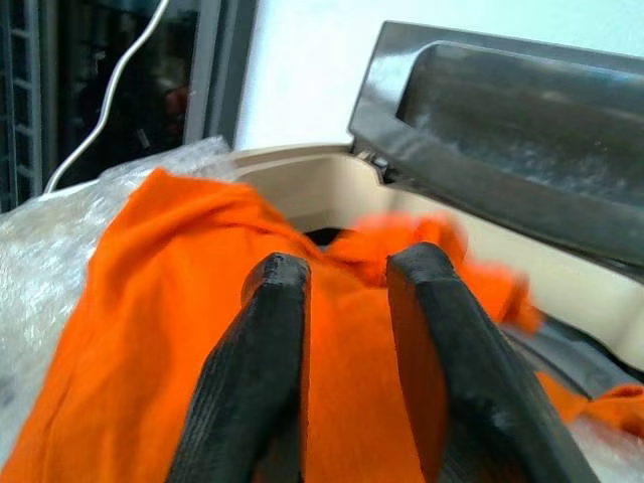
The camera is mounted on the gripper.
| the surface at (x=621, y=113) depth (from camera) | 350 mm |
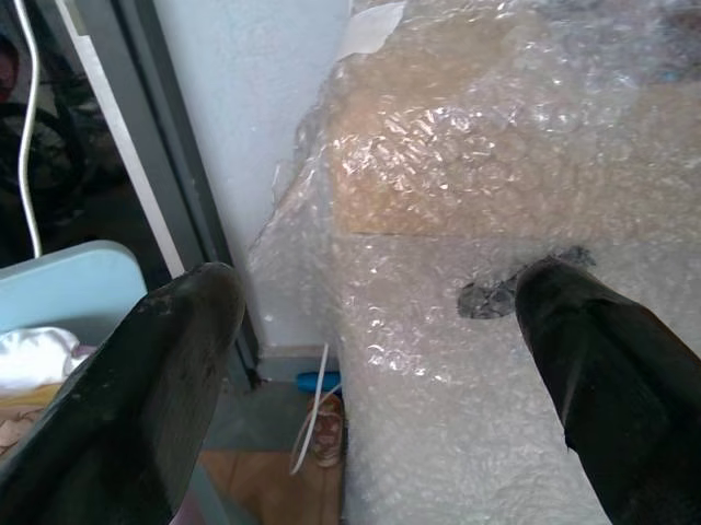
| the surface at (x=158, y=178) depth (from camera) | 738 mm |
